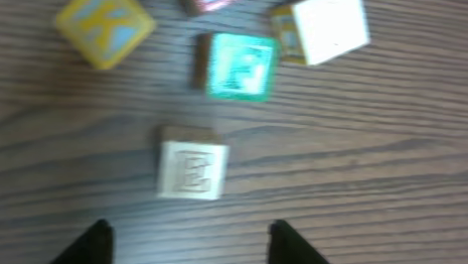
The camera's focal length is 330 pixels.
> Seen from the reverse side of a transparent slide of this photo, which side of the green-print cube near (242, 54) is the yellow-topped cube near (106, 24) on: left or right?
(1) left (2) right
(2)
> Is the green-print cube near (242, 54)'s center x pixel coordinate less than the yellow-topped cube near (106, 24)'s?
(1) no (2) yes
(1)
